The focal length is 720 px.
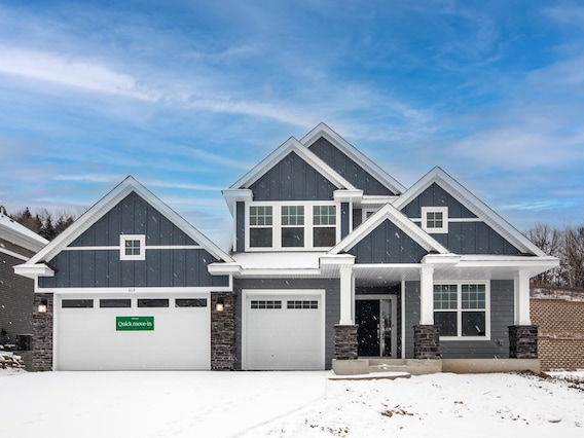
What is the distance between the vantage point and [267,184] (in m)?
21.9

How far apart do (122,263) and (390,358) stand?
26.7ft

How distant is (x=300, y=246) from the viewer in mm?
21796

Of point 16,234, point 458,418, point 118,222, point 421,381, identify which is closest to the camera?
point 458,418

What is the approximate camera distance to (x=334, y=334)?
2026cm

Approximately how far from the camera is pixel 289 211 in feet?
71.7

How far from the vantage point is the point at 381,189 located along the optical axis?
22910 millimetres

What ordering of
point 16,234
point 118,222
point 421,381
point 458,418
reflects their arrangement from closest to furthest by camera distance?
point 458,418 < point 421,381 < point 118,222 < point 16,234

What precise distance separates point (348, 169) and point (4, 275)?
46.8 feet

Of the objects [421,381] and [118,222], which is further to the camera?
[118,222]

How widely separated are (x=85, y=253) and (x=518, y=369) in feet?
40.5

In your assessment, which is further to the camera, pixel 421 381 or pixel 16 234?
pixel 16 234

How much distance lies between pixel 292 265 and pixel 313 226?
1.98 metres

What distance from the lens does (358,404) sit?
13471mm

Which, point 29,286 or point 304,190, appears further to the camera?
point 29,286

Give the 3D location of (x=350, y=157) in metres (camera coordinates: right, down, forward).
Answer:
(1.87, -1.97, 23.12)

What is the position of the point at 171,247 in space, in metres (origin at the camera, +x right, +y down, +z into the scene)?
(-3.39, 0.79, 20.19)

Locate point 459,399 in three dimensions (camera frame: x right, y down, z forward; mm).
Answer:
(3374, 3644, 14501)

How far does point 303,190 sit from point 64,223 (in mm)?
48411

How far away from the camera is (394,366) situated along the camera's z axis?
18426 millimetres

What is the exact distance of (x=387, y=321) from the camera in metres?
22.4

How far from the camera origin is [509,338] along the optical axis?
67.0 ft

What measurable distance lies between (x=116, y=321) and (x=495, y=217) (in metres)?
11.2
